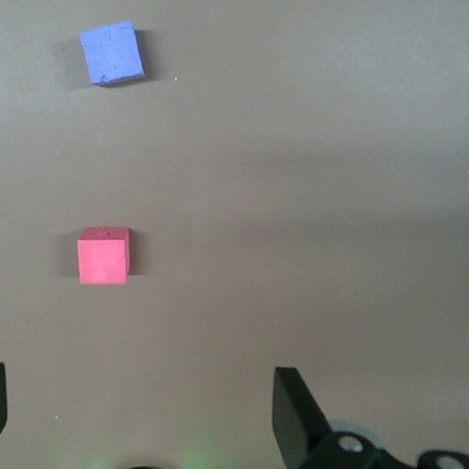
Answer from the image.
Prompt: How far must I push the gripper forward so the fingertips line up with the red-pink cube?
Response: 41.0 centimeters

Prompt: Estimate the left/right move needed to align the gripper with the red-pink cube.
Response: 7.5 centimeters to the left

